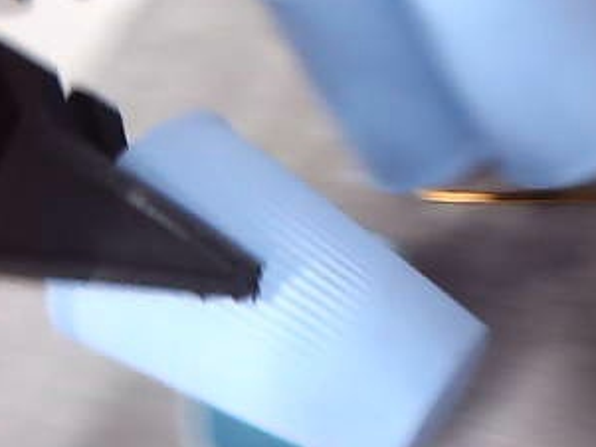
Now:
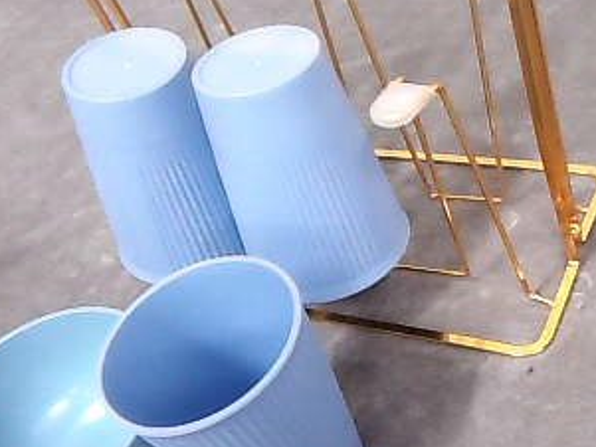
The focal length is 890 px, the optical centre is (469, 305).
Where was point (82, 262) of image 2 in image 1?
[330, 183]
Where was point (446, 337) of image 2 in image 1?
out of view
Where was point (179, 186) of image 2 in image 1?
[393, 76]
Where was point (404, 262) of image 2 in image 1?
out of view
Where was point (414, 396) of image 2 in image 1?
out of view
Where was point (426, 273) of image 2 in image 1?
out of view
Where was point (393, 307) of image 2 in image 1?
out of view
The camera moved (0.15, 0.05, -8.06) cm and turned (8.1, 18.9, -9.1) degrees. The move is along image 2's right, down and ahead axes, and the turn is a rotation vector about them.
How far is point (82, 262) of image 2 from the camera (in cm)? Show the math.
In image 1: (330, 183)
Lens distortion: small
Corrected for the turn = (330, 183) rotated by (-8.1, -18.9, 9.1) degrees = (19, 256)
Disparity in x = 19 - 82 = -63 px
Pixels from centre = 19 - 469 = -450 px
Depth = (focal length * move right - pixels from centre * move ahead) / disparity = (890 * 0.15 - (-450) * (-8.06)) / (-63) = (133.5 - 3627) / (-63) = -3493.5 / (-63) = 55.5 cm
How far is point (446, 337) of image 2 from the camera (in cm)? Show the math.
In image 1: out of view, so can't triangulate
Depth ~ 44.3 cm
